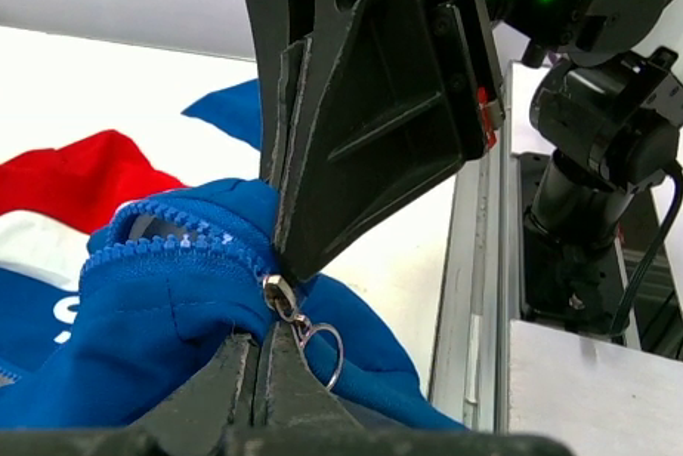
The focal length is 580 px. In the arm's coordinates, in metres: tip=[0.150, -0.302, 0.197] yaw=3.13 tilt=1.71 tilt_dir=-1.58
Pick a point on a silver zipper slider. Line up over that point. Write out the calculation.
Silver zipper slider: pixel (281, 298)
Spot straight below the gripper: (266, 335)
Offset right in the image ≈ 0.004 m
Offset up in the image ≈ 0.007 m
Image right, in the arm's axes = (cos(yaw), sin(yaw)) = (cos(3.13), sin(3.13)) = (-1.000, 0.012)
Image up, in the arm's axes = (-sin(yaw), cos(yaw)) = (-0.012, -1.000)
Move = offset right * image right + offset up * image up = 0.004 * (-1.000, 0.012) + 0.007 * (-0.012, -1.000) = (-0.004, -0.007) m
Goal = tip + move = (0.150, -0.302) + (-0.004, -0.007) = (0.146, -0.309) m
Distance to move = sqrt((-0.004)^2 + (-0.007)^2) = 0.008 m
Already lined up (within 0.02 m)? 0.008 < 0.02, so yes
